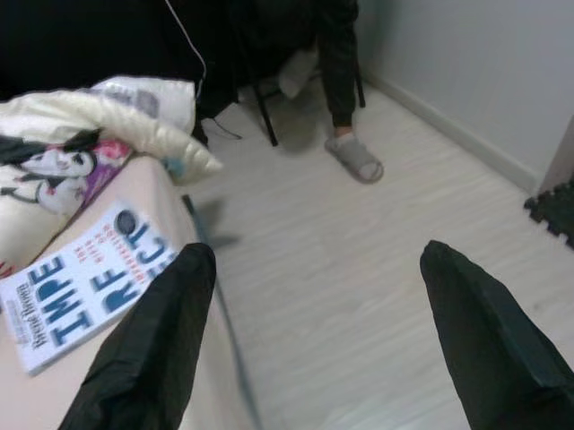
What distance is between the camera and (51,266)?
1.576 ft

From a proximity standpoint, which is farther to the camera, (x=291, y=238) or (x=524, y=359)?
(x=291, y=238)

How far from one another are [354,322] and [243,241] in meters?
0.396

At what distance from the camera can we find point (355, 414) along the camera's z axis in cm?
72.4

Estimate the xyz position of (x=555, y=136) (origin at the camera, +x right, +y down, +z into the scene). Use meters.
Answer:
(0.634, -0.187, 0.875)

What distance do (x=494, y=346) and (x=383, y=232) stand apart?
3.164 ft

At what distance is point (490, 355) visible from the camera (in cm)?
7.1

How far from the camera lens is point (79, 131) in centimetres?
63.2

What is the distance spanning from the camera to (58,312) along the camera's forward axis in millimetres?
434

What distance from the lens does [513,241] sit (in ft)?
3.032

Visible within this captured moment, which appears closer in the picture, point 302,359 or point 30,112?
point 30,112

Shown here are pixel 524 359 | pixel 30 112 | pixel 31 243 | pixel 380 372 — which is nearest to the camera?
pixel 524 359

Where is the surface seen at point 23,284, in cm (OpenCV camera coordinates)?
(-33.2, 8.7, 46.4)

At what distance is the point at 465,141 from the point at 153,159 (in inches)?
36.78

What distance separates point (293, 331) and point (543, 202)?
2.404 ft

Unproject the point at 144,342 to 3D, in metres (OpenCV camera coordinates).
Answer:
(-0.025, 0.023, 0.065)

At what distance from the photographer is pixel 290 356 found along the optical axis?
2.699ft

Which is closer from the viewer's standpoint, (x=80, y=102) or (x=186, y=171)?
(x=80, y=102)

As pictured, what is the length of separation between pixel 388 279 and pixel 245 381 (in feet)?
1.340

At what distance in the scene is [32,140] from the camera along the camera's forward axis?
1.933 ft

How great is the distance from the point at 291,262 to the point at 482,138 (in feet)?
2.206

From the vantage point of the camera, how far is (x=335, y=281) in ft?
3.042

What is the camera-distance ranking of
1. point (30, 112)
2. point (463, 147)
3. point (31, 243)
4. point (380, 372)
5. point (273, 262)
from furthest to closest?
1. point (463, 147)
2. point (273, 262)
3. point (380, 372)
4. point (30, 112)
5. point (31, 243)
